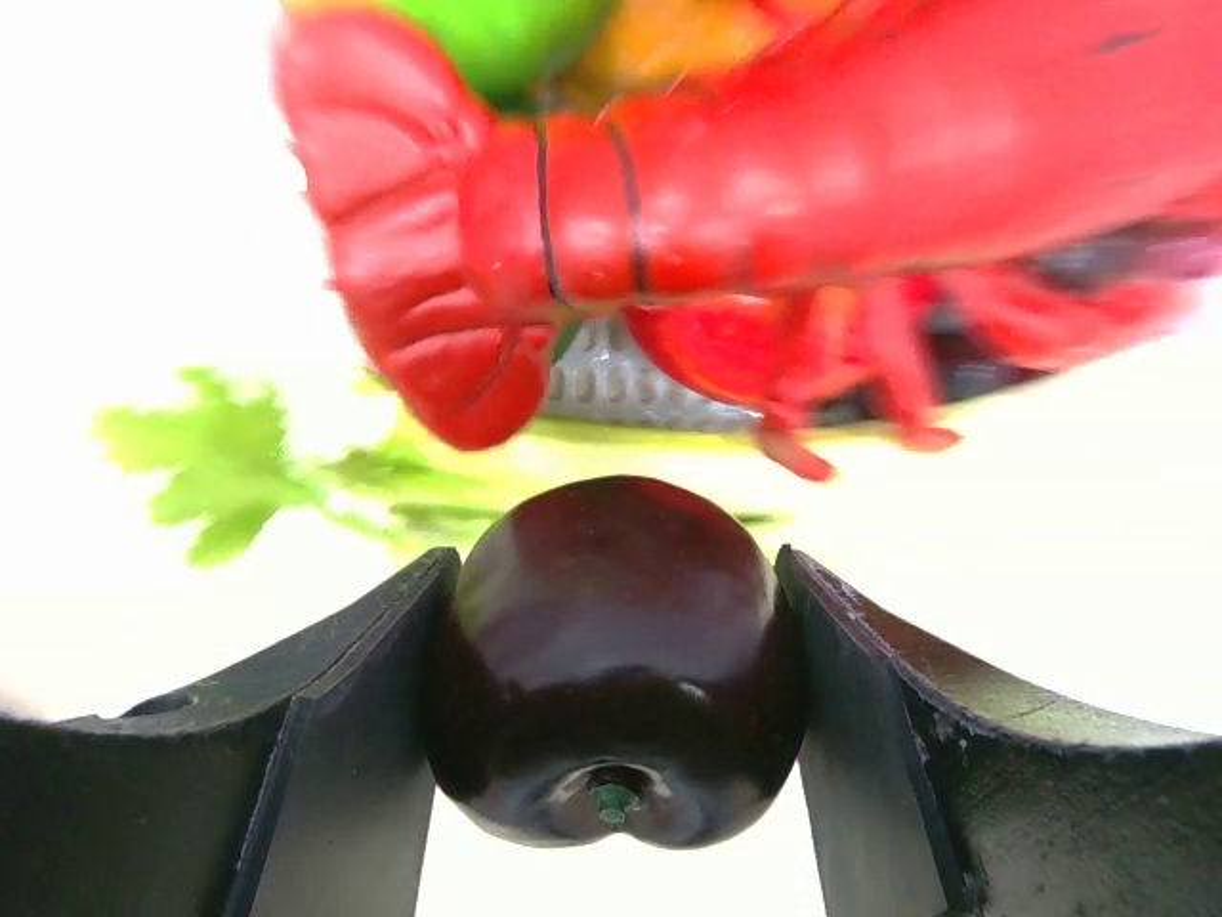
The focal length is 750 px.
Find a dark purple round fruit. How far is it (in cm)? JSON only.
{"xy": [611, 660], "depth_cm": 10.4}
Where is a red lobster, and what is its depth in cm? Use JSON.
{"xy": [764, 172], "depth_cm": 11.6}
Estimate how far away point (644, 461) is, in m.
0.200
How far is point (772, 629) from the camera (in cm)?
11.6
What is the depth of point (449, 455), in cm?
19.1
